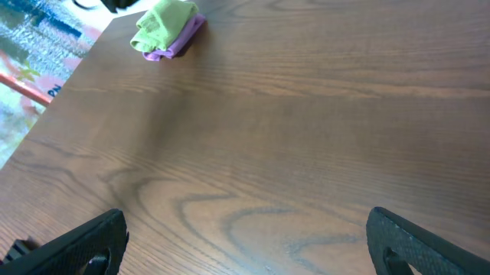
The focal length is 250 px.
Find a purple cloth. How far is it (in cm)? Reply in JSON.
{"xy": [154, 56], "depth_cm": 62.9}
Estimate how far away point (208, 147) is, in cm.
42.7
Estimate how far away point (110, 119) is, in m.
0.606
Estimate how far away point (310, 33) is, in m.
0.456
